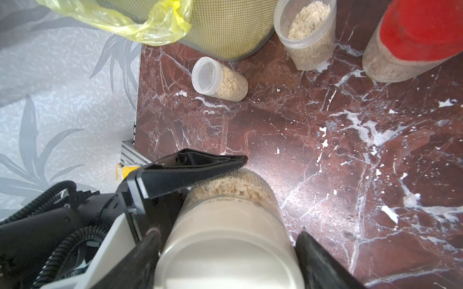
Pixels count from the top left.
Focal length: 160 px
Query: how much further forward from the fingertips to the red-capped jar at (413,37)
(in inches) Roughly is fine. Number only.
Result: 4
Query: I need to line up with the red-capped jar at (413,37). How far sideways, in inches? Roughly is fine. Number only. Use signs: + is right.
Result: 6
